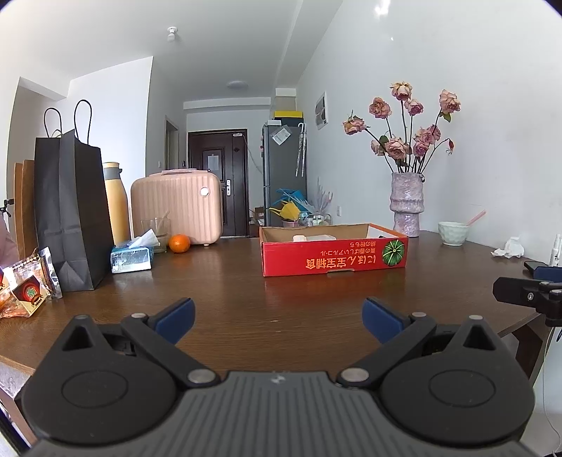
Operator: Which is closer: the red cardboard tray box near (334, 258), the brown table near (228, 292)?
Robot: brown table
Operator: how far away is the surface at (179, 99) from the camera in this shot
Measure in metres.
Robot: 4.02
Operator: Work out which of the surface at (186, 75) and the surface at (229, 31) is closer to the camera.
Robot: surface at (229, 31)
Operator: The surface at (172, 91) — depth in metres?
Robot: 3.53
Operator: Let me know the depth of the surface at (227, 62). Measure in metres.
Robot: 2.96
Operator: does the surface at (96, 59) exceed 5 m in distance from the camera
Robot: No.
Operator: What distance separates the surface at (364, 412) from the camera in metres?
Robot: 0.04
